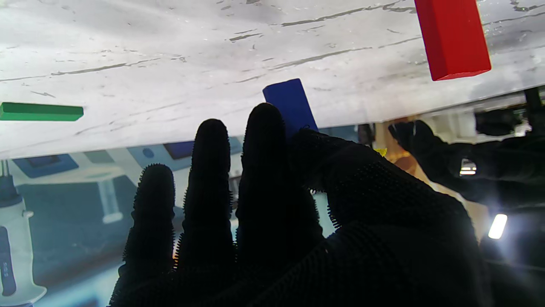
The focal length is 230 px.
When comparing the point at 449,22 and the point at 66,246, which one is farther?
the point at 66,246

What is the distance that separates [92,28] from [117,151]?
0.566m

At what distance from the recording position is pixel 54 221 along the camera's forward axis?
465 mm

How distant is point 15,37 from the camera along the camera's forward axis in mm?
86

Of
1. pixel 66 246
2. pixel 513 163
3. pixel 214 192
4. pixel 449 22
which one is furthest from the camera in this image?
pixel 66 246

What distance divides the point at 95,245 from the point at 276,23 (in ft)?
1.934

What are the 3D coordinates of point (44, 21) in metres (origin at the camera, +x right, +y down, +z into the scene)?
(-0.079, -0.047, 0.081)

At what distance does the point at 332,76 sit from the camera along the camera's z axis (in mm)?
207

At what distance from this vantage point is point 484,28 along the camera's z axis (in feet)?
0.519

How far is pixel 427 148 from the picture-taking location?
21.7 centimetres

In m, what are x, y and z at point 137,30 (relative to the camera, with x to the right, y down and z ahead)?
(-0.053, -0.051, 0.096)

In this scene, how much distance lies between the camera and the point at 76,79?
0.417 ft

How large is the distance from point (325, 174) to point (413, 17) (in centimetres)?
11.4

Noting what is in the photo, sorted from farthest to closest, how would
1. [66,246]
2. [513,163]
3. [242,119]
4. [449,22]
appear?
[66,246]
[242,119]
[513,163]
[449,22]

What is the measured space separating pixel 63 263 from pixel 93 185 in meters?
0.161

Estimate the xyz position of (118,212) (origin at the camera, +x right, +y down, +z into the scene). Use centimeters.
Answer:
(-33.9, 13.7, 53.6)

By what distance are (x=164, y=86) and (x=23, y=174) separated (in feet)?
1.710

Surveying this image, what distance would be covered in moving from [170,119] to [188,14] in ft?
0.584

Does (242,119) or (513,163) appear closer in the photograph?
(513,163)

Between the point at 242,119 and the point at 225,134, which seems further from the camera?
the point at 242,119

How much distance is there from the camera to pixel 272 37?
0.400ft

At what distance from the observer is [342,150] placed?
78 mm

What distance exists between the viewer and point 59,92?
0.455 feet
